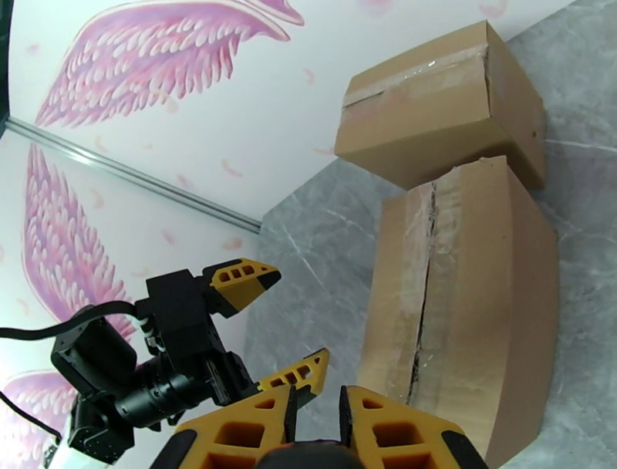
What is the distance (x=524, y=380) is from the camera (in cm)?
18.4

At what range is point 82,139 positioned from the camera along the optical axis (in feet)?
2.302

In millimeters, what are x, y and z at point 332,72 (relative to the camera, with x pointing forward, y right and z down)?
(546, 30, -296)

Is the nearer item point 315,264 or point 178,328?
point 178,328

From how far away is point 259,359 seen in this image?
2.368 feet

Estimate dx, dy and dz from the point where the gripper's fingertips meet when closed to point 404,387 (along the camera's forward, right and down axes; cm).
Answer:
(12.3, 6.2, 6.3)

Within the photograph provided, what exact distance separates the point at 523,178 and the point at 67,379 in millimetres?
506

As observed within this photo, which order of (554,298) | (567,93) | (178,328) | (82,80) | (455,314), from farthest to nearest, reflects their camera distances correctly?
(82,80) → (567,93) → (554,298) → (455,314) → (178,328)

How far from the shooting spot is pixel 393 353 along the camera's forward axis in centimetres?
23.4

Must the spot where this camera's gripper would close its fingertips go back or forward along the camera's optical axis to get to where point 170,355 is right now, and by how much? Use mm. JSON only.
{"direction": "forward", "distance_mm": 92}

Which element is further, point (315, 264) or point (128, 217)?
point (128, 217)

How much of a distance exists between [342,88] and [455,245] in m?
0.456

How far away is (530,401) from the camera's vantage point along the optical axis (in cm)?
19.3

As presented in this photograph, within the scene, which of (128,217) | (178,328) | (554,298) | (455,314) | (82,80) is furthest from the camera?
(128,217)

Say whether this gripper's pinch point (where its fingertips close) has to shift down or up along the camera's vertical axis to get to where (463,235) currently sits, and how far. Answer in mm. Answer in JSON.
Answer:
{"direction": "up", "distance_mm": 48}

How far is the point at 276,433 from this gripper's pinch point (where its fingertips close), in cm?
3.0

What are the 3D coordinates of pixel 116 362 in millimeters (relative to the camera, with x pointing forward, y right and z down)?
(206, -160, 103)

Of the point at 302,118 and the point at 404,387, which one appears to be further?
the point at 302,118

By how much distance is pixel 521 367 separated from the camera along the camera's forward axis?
0.179 m

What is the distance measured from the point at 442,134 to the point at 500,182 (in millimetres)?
103

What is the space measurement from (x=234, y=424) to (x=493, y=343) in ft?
0.560

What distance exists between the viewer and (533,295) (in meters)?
0.204

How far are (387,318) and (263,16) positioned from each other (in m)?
0.497

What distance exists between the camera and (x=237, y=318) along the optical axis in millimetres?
889

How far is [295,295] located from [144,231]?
468 millimetres

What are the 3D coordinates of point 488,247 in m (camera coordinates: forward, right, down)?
(0.200, 0.117, 0.009)

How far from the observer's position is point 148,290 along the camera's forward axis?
6.96 inches
